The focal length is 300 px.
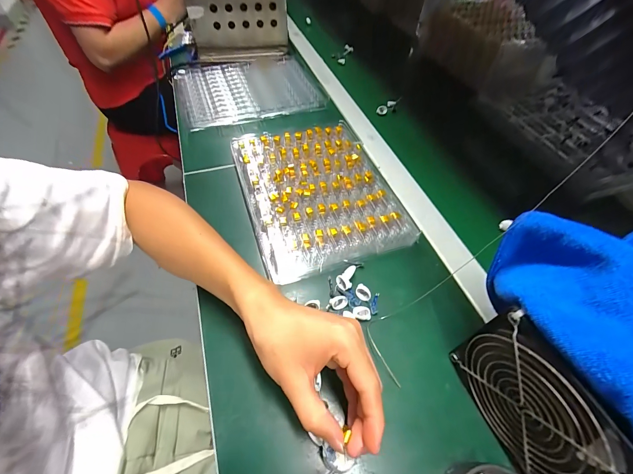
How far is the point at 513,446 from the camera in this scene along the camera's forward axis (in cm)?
24.9

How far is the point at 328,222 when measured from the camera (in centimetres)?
38.0

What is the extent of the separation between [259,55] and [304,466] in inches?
29.53

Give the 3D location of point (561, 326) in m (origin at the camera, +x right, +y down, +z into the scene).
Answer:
(0.154, 0.056, 0.187)

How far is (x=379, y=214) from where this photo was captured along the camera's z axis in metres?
0.40

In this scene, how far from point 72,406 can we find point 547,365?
433 mm

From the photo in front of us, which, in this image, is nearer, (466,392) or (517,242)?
(517,242)

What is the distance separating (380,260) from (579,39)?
27.1cm

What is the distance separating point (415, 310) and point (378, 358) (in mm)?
70

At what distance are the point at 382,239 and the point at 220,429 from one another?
0.26 metres

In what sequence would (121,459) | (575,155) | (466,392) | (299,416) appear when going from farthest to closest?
(575,155) > (121,459) > (466,392) > (299,416)

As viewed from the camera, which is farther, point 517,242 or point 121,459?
point 121,459

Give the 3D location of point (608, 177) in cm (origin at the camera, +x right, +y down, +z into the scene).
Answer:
(43.5, -9.0, 44.2)

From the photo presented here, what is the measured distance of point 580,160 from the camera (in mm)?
464

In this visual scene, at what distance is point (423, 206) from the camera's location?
449 mm

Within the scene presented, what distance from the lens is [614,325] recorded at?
6.86 inches

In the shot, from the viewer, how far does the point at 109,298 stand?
76.1 cm

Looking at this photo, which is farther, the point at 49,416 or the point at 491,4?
the point at 491,4

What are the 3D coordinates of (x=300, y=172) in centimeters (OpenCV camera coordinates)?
(-2.4, -9.4, 43.3)

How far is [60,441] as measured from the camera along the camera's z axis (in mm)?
296

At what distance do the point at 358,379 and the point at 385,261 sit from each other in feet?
0.58

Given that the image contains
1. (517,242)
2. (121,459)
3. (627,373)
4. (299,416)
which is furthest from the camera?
(121,459)

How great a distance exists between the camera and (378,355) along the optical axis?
29.5 centimetres
